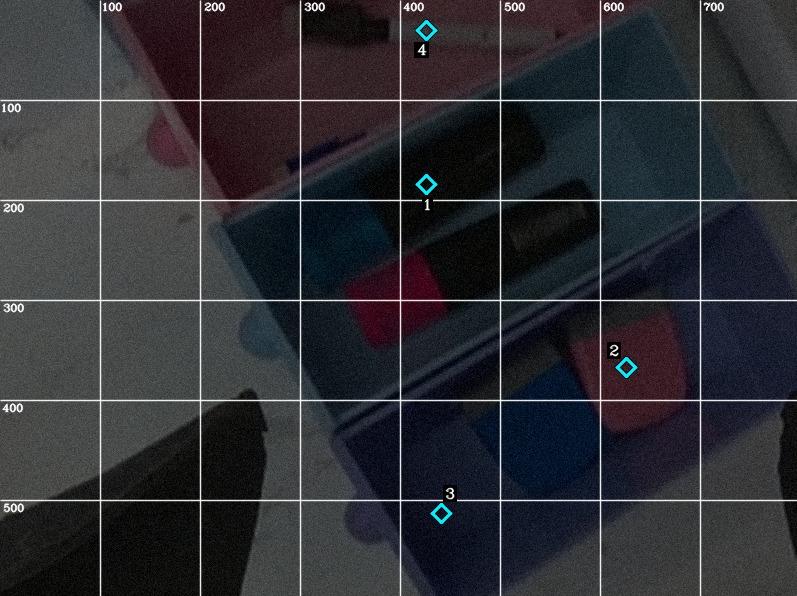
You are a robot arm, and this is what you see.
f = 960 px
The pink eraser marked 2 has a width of 4 centimetres.
